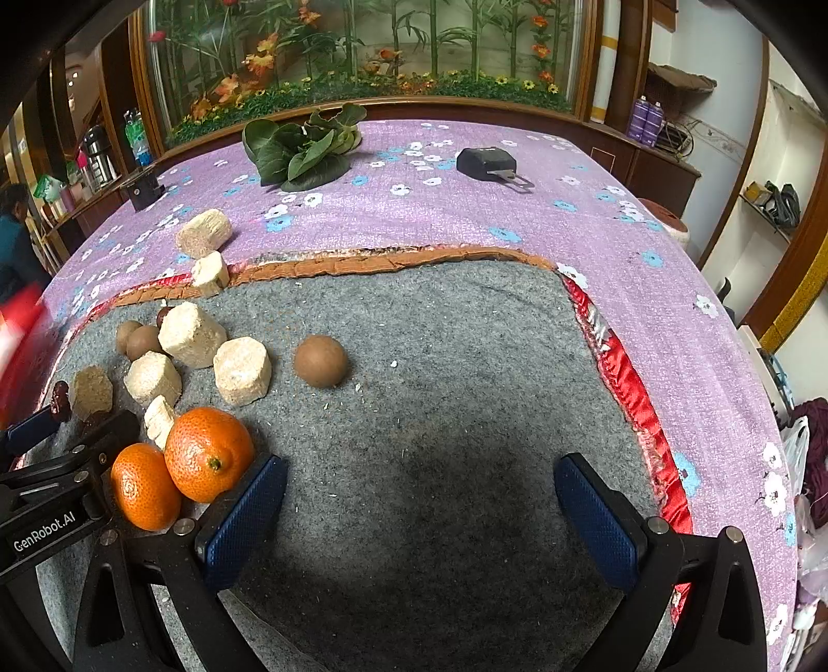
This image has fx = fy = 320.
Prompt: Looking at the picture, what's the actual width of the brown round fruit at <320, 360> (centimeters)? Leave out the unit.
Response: 2.2

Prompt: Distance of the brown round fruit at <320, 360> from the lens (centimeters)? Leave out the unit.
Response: 11.6

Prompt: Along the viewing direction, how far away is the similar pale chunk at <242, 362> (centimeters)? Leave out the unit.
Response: 11.9

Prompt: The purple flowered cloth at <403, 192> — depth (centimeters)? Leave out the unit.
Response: 24.5

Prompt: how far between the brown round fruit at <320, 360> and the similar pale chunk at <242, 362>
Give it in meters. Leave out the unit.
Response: 0.036

